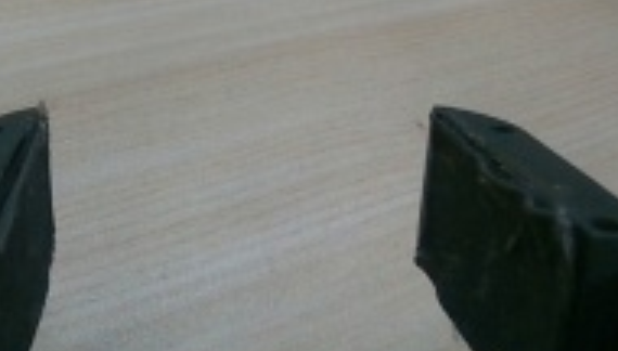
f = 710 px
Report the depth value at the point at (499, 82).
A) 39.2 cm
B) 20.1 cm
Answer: B)
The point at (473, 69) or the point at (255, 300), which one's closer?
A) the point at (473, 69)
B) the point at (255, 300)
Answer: B)
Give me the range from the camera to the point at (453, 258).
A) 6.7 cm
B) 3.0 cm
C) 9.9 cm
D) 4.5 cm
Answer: C)
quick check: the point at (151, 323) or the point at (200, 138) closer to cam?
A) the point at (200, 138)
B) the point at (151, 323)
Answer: B)
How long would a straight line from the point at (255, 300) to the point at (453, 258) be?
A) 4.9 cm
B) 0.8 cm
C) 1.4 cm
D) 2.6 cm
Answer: A)
